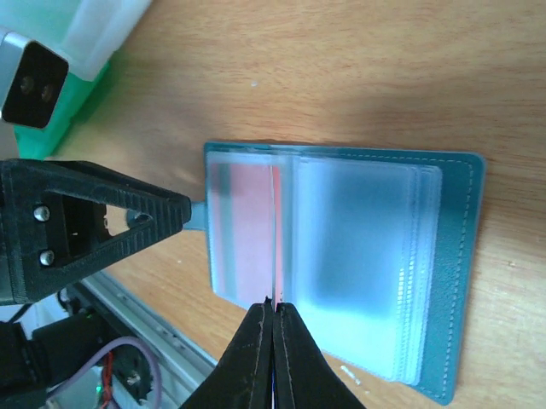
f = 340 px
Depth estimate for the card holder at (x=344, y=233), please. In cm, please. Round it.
15 cm, roughly.
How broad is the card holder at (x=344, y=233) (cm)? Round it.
Around 10 cm, I'd say.
